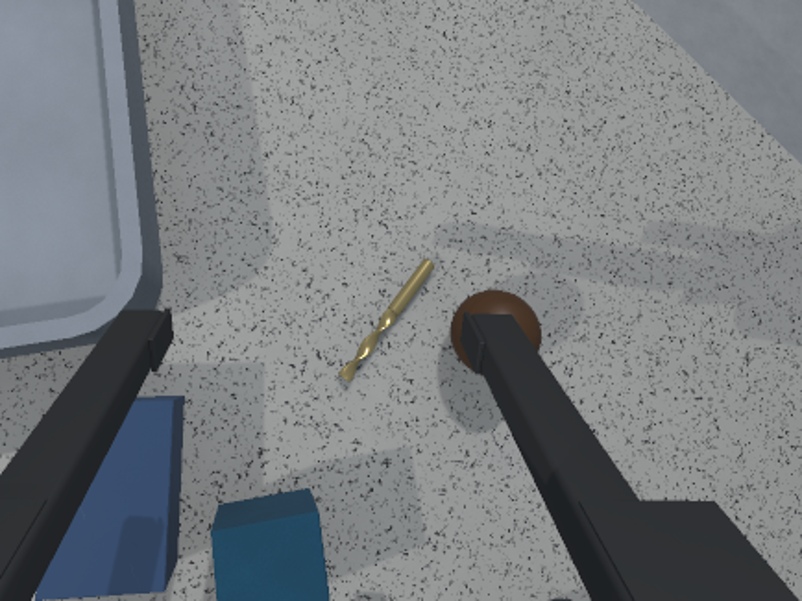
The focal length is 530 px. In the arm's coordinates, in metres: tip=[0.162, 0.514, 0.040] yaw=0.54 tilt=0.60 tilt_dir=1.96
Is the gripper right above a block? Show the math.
Block: at (270, 550)
Going straight down, the gripper lands at: (293, 341)
Error right in the picture ≈ -0.009 m
Error up in the picture ≈ -0.076 m
Picture right, in the arm's axes = (cos(yaw), sin(yaw)) = (cos(0.54), sin(0.54)) = (0.858, 0.514)
Picture up, in the arm's axes = (-sin(yaw), cos(yaw)) = (-0.514, 0.858)
Move = error right × picture right + error up × picture up = -0.009 × (0.858, 0.514) + (-0.076) × (-0.514, 0.858) = (0.031, -0.070) m
Target = tip + move = (0.162, 0.514) + (0.031, -0.070) = (0.193, 0.444) m
Length of the move = √(0.031² + (-0.070)²) = 0.077 m
Lined up (within 0.02 m)? 0.077 ≥ 0.02, so no
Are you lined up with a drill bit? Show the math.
Drill bit: at (388, 317)
Going straight down, the gripper lands at: (293, 341)
Error right in the picture ≈ 0.045 m
Error up in the picture ≈ 0.011 m
Picture right, in the arm's axes = (cos(yaw), sin(yaw)) = (cos(0.54), sin(0.54)) = (0.858, 0.514)
Picture up, in the arm's axes = (-sin(yaw), cos(yaw)) = (-0.514, 0.858)
Move = error right × picture right + error up × picture up = 0.045 × (0.858, 0.514) + 0.011 × (-0.514, 0.858) = (0.033, 0.033) m
Target = tip + move = (0.162, 0.514) + (0.033, 0.033) = (0.195, 0.547) m
Length of the move = √(0.033² + 0.033²) = 0.047 m
Lined up (within 0.02 m)? 0.047 ≥ 0.02, so no
